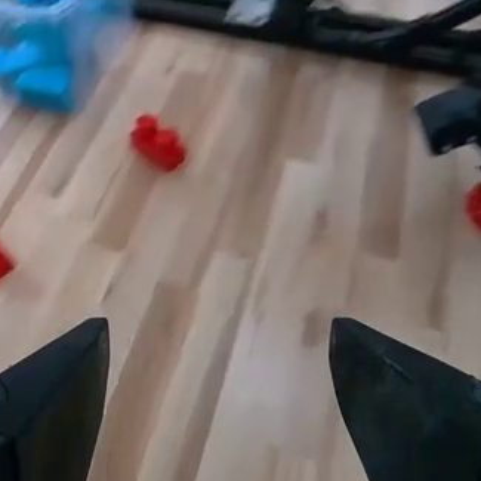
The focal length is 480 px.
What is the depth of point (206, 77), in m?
0.624
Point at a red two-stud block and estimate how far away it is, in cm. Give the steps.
Pixel: (156, 142)
Edges: (135, 125), (182, 161)
Size in the image = √((182 − 135)² + (161 − 125)²) = 59 px
Real size ≈ 6.5 cm
Depth = focal length × real size ÷ size in the image = 480 × 6.5 ÷ 59 = 52.9 cm
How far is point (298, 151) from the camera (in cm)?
55.3
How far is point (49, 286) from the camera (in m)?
0.465
